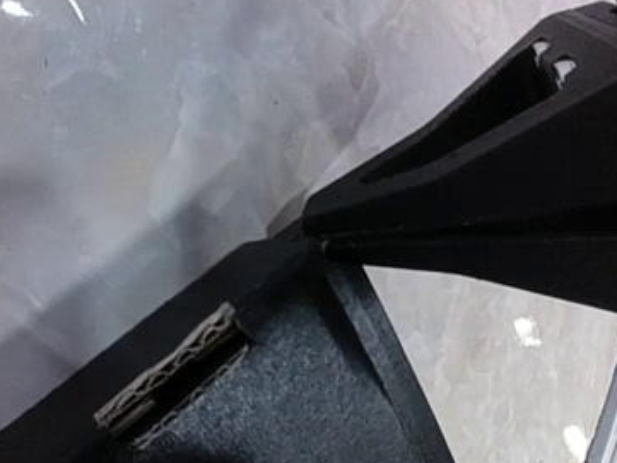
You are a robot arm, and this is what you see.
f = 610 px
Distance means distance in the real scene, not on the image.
How far are the point at x=575, y=323 and the point at x=337, y=378 from each other? 19.1cm.
How far are the point at x=48, y=409 and the point at x=173, y=12 from each other? 9.1cm.
How far are the point at x=117, y=41 and the point at x=91, y=416 from each other? 7.8cm.
How far back from the lens is the point at x=48, y=409? 9.9cm.
Could you estimate how far the point at x=575, y=323 is from the camera? 26.5cm.
What's the camera's distance to the point at x=173, y=12? 13.2cm.
